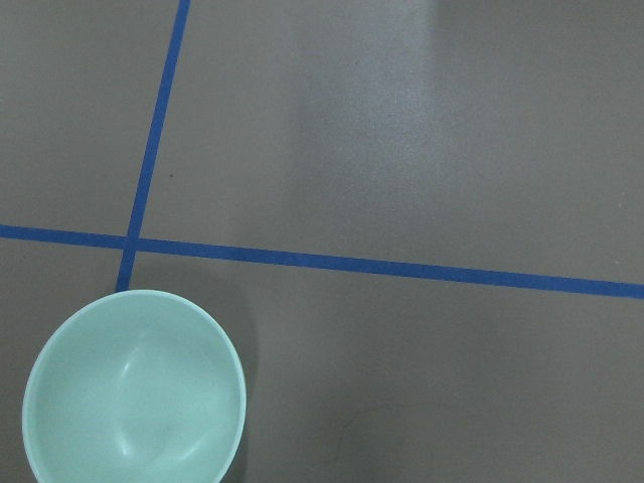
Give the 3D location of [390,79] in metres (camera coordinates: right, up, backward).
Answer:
(0.055, 0.128, -0.371)

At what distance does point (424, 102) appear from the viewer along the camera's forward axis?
0.36 m

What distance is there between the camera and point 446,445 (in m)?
0.31

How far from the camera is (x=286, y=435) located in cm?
31.7

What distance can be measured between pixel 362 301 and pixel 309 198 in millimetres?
87

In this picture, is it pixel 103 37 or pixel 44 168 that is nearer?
pixel 44 168

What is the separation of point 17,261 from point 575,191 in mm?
425

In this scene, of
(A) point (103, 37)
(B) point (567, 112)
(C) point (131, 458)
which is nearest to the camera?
(C) point (131, 458)

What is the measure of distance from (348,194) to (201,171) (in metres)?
0.12

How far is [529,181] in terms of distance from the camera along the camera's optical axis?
0.34 meters

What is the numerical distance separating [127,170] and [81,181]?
0.126ft

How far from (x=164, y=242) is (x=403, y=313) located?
18.6 centimetres

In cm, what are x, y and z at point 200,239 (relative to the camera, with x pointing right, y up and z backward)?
(-9.2, 0.0, -35.2)

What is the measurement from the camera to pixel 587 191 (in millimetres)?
340

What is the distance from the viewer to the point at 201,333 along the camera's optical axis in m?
0.30

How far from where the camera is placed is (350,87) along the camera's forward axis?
372 mm

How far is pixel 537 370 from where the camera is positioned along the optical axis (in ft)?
1.03

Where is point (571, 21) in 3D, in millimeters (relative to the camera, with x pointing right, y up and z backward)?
(200, 176, -372)

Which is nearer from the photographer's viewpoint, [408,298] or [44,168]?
[408,298]

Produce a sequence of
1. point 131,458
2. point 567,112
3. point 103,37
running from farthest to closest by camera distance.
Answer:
point 103,37, point 567,112, point 131,458

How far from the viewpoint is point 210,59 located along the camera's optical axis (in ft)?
1.27

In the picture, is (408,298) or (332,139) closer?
(408,298)

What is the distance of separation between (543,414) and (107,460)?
28.9cm
